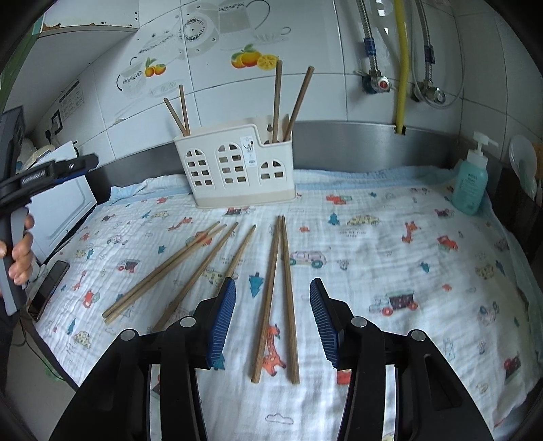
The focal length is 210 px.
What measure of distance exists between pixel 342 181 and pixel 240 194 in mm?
202

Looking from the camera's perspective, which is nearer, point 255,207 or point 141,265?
point 141,265

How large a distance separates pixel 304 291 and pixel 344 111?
379 millimetres

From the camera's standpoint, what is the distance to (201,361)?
0.204 ft

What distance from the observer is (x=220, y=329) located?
81 mm

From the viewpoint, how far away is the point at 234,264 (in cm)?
25.4

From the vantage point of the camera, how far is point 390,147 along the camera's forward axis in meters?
0.383

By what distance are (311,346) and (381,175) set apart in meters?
0.385

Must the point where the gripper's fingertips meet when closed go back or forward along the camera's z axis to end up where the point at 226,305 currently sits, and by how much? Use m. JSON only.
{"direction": "back", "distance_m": 0.033}

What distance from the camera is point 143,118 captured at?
41.8 cm

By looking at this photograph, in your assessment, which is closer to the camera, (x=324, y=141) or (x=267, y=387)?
(x=267, y=387)

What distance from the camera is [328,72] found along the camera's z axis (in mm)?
326

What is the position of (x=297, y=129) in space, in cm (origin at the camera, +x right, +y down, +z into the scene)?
(5.6, -21.1, 39.6)

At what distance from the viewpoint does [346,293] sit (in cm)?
20.6

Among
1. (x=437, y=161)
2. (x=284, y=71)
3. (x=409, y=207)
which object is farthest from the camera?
(x=437, y=161)

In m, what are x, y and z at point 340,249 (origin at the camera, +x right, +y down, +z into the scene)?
(0.090, 0.023, 0.258)

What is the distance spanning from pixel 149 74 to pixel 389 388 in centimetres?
69.2

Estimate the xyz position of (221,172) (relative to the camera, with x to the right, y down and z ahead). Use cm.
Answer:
(-8.1, -9.6, 33.1)

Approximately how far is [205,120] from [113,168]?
1.153 ft

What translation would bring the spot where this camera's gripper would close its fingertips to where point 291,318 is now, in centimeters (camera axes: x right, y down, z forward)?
(1.9, 4.8, 6.1)

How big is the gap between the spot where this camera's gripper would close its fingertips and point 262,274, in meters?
0.113

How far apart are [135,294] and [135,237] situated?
147mm

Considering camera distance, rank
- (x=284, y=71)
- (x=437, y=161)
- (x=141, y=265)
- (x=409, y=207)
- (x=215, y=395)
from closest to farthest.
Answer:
(x=215, y=395), (x=141, y=265), (x=409, y=207), (x=284, y=71), (x=437, y=161)

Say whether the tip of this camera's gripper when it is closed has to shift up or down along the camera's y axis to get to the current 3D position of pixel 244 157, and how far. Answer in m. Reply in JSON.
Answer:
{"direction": "up", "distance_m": 0.150}

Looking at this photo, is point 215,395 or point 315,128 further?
point 315,128

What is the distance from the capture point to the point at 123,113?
1.323 ft

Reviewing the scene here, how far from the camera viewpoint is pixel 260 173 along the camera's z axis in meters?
0.328
